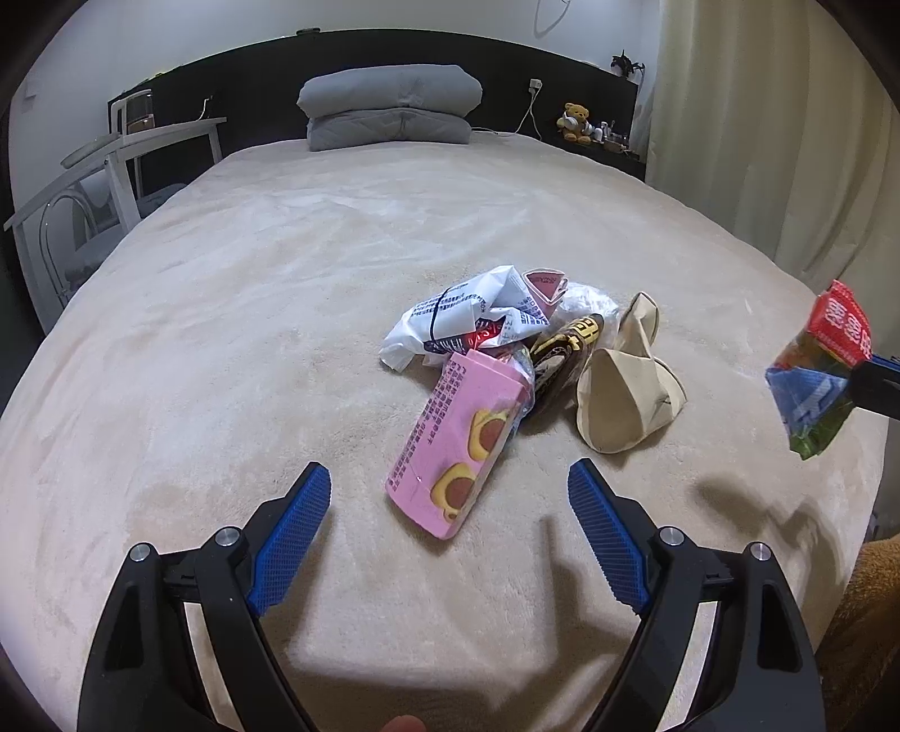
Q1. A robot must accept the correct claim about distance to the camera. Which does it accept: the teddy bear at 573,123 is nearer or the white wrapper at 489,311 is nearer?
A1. the white wrapper is nearer

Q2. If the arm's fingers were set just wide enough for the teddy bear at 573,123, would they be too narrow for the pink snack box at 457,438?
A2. no

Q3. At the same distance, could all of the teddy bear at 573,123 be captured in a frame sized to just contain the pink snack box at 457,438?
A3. no

